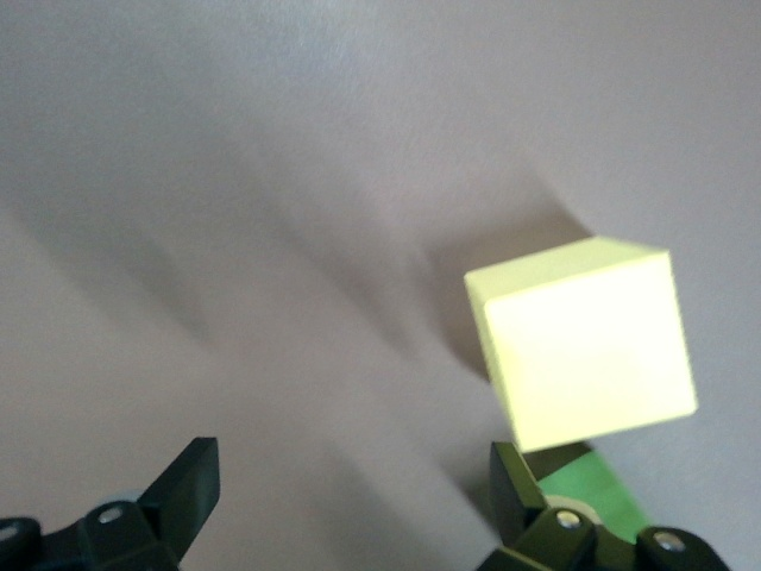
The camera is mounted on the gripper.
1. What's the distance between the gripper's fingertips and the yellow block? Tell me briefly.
It measures 9.3 cm.
